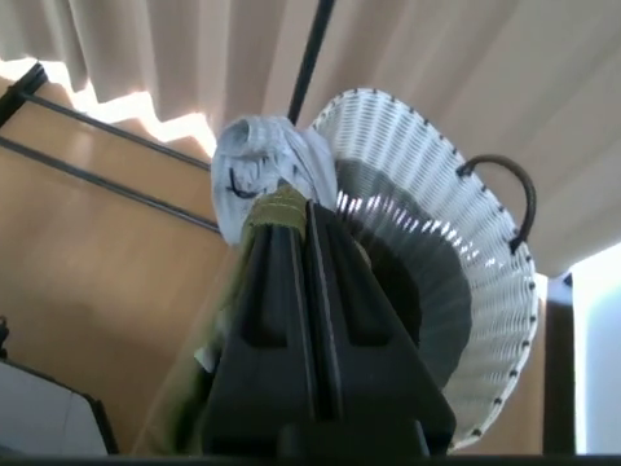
(1) What depth does the camera see the surface at [36, 326] at (m)? No need to be exact. Tell me briefly.
Solution: 0.79 m from the camera.
(2) Give me the range from the camera to the surface at [64, 401]. (Unit: m) No need to be exact. Answer in a sentence.
Solution: It's roughly 0.55 m from the lens.
(3) distance camera the surface at [79, 49]
(Unit: m) No need to be exact. Tell me briefly.
Solution: Somewhere near 0.99 m.
(4) How far is the surface at [549, 268] from me, looking through this camera (m)? No need to be exact. Answer in a sentence.
Solution: Its depth is about 1.21 m.
(5) Does the surface at [506, 51] or the surface at [564, 348] sit farther from the camera? Answer in a sentence.
Solution: The more distant is the surface at [564, 348].
(6) the depth at the surface at [177, 297] (m)? No need to be exact. Tell me briefly.
Solution: Estimated at 0.89 m.
(7) Length of the straight line joining the surface at [79, 49] and the surface at [36, 326] (m)? No need to be exact. Answer in a sentence.
Solution: It comes to 0.67 m.
